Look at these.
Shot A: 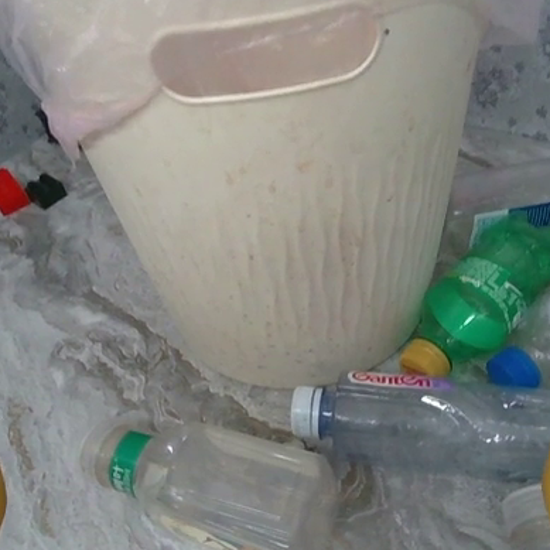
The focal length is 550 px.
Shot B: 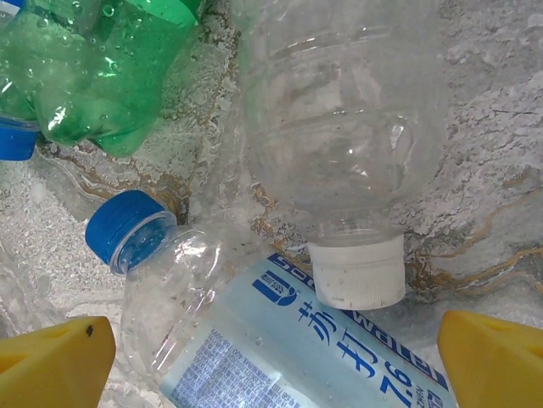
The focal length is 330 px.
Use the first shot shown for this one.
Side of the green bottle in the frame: right.
